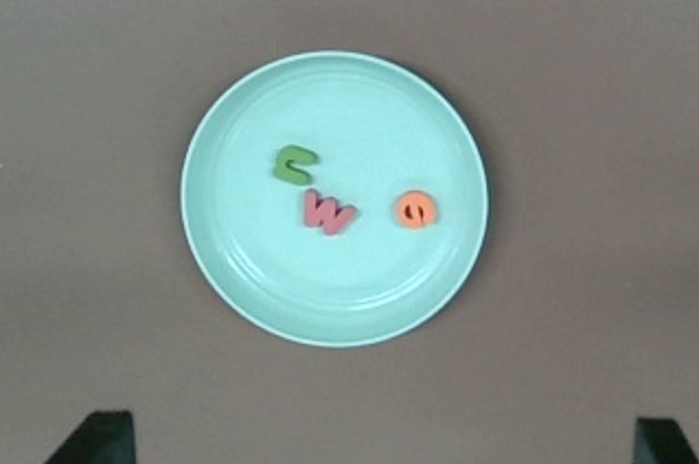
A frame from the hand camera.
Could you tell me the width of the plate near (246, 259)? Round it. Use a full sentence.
In reality, the plate near (246, 259) is 20 centimetres wide.
